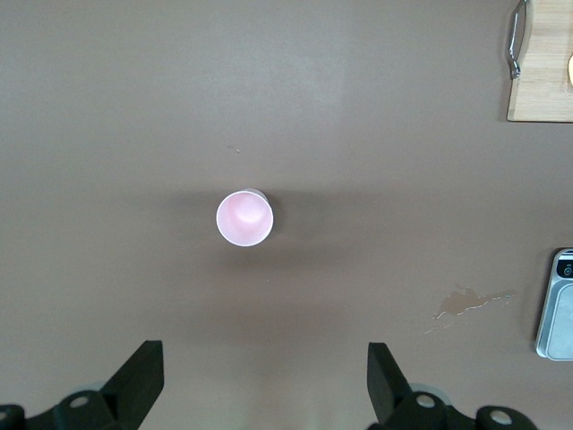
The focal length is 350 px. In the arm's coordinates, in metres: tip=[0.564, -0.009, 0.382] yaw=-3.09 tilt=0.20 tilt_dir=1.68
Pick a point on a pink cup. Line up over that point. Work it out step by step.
Pink cup: at (245, 219)
Where the gripper would land: (279, 188)
Gap right in the picture ≈ -0.053 m
Gap up in the picture ≈ -0.045 m
Picture right, in the arm's axes = (cos(yaw), sin(yaw)) = (cos(-3.09), sin(-3.09)) = (-0.999, -0.052)
Picture up, in the arm's axes = (-sin(yaw), cos(yaw)) = (0.052, -0.999)
Move = gap right × picture right + gap up × picture up = -0.053 × (-0.999, -0.052) + (-0.045) × (0.052, -0.999) = (0.051, 0.048) m
Goal = tip + move = (0.564, -0.009) + (0.051, 0.048) = (0.615, 0.039) m
Distance to move = √(0.051² + 0.048²) = 0.070 m
Lined up before the move (within 0.02 m)? 0.070 ≥ 0.02, so no
